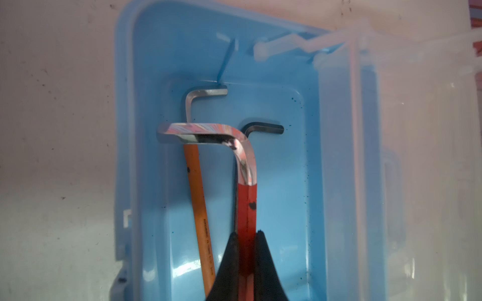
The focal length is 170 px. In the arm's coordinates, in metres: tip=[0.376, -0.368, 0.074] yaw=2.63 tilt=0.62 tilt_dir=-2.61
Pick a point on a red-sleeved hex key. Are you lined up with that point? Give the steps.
Red-sleeved hex key: at (248, 198)
Spot straight below the gripper: (241, 245)
Gap right in the image ≈ 0.000 m
Gap up in the image ≈ 0.026 m
Image right, in the arm's axes = (cos(yaw), sin(yaw)) = (cos(2.63), sin(2.63)) = (-0.872, 0.490)
Image up, in the arm's axes = (-sin(yaw), cos(yaw)) = (-0.490, -0.872)
Move = gap right × image right + gap up × image up = 0.000 × (-0.872, 0.490) + 0.026 × (-0.490, -0.872) = (-0.013, -0.023) m
Target = tip + move = (0.376, -0.368) + (-0.013, -0.023) = (0.363, -0.391) m
Distance to move = √((-0.013)² + (-0.023)²) = 0.026 m
Lined up (within 0.02 m)? 0.026 ≥ 0.02, so no
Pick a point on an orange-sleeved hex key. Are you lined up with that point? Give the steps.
Orange-sleeved hex key: at (198, 198)
Spot straight below the gripper: (241, 245)
Gap right in the image ≈ -0.018 m
Gap up in the image ≈ 0.016 m
Image right, in the arm's axes = (cos(yaw), sin(yaw)) = (cos(2.63), sin(2.63)) = (-0.872, 0.490)
Image up, in the arm's axes = (-sin(yaw), cos(yaw)) = (-0.490, -0.872)
Move = gap right × image right + gap up × image up = -0.018 × (-0.872, 0.490) + 0.016 × (-0.490, -0.872) = (0.008, -0.023) m
Target = tip + move = (0.376, -0.368) + (0.008, -0.023) = (0.384, -0.391) m
Distance to move = √(0.008² + (-0.023)²) = 0.024 m
Lined up (within 0.02 m)? 0.024 ≥ 0.02, so no
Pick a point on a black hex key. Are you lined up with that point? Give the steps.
Black hex key: at (263, 128)
Spot straight below the gripper: (241, 245)
Gap right in the image ≈ 0.042 m
Gap up in the image ≈ 0.073 m
Image right, in the arm's axes = (cos(yaw), sin(yaw)) = (cos(2.63), sin(2.63)) = (-0.872, 0.490)
Image up, in the arm's axes = (-sin(yaw), cos(yaw)) = (-0.490, -0.872)
Move = gap right × image right + gap up × image up = 0.042 × (-0.872, 0.490) + 0.073 × (-0.490, -0.872) = (-0.072, -0.043) m
Target = tip + move = (0.376, -0.368) + (-0.072, -0.043) = (0.304, -0.411) m
Distance to move = √((-0.072)² + (-0.043)²) = 0.084 m
Lined up (within 0.02 m)? 0.084 ≥ 0.02, so no
